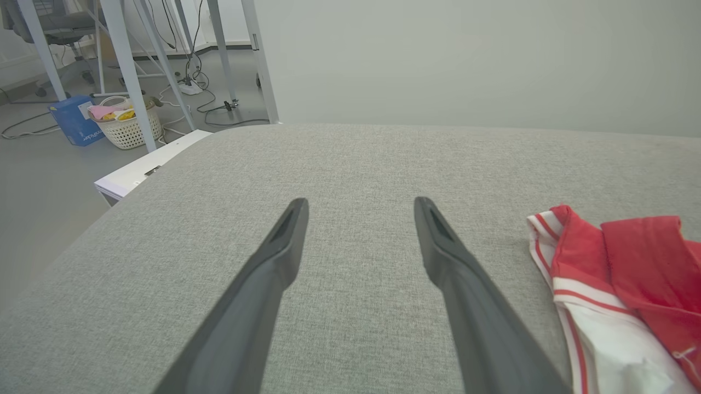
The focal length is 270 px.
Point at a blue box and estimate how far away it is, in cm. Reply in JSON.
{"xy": [81, 130], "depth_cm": 124.3}
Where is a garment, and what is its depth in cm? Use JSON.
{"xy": [621, 361], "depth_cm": 13.1}
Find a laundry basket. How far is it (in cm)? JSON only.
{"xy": [122, 132], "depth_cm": 115.6}
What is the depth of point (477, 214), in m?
0.24
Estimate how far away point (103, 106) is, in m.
1.21
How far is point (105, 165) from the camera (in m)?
1.14
